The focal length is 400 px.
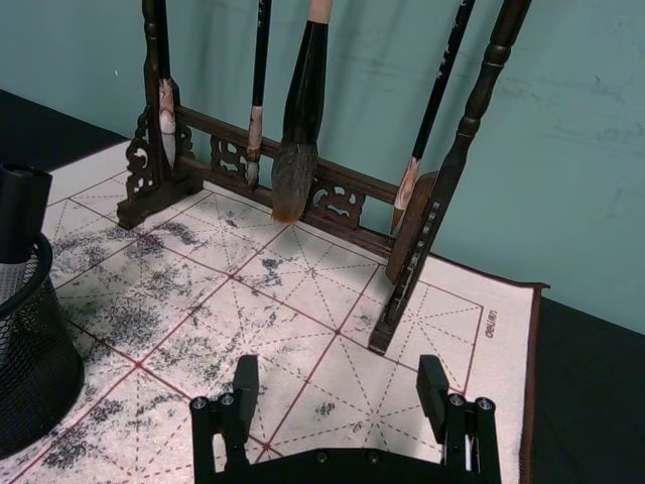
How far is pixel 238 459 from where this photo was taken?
0.115m

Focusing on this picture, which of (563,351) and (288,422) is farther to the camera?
(563,351)

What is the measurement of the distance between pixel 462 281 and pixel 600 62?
201 millimetres

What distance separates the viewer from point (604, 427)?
0.267 m

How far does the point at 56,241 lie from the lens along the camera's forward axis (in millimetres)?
334

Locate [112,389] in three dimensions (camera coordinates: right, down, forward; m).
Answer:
(-0.127, 0.090, 0.240)

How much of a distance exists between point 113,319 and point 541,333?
33.7cm

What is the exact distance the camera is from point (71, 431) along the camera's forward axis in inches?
8.58

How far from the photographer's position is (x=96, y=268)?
12.45 inches

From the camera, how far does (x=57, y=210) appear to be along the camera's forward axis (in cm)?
36.6

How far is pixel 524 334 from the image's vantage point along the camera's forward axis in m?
0.327

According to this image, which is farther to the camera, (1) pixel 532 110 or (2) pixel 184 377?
(1) pixel 532 110

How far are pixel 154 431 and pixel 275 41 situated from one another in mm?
337

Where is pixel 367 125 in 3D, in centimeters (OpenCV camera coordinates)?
(4.5, -11.1, 37.8)

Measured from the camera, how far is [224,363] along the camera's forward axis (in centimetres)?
26.5

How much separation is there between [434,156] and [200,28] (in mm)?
268

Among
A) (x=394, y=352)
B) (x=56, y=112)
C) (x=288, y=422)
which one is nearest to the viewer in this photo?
(x=288, y=422)

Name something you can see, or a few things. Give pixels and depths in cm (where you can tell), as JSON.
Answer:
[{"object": "black mesh pen holder", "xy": [26, 353]}, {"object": "tall dark wooden brush rack", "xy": [350, 206], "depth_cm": 30.0}, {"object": "cap", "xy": [20, 203], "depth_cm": 17.8}]
